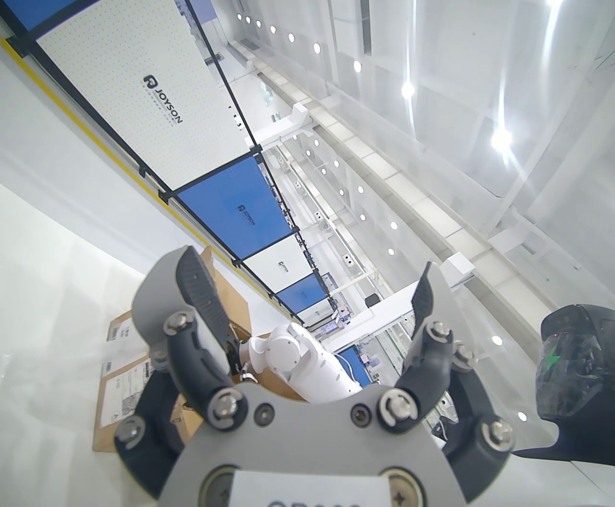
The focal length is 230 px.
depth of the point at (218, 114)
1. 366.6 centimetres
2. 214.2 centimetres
2
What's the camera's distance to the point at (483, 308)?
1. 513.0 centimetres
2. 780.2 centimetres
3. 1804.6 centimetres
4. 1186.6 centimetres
1
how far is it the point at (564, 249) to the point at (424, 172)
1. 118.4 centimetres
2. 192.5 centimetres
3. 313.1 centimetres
3
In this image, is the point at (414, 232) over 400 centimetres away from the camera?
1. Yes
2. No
1
